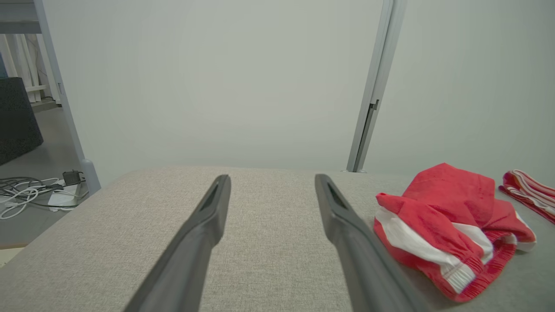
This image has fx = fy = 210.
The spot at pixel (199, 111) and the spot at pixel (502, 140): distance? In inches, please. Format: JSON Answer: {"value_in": 41.0}
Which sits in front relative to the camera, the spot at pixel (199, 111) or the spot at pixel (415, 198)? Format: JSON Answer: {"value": "spot at pixel (415, 198)"}
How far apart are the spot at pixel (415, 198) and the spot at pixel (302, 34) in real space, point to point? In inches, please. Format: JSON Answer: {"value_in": 19.6}
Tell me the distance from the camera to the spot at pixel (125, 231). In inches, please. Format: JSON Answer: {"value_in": 10.8}
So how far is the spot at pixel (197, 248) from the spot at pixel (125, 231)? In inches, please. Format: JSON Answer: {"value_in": 11.0}
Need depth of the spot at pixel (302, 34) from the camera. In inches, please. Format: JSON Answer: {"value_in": 22.5}
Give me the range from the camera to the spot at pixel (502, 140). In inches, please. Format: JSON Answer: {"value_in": 27.9}
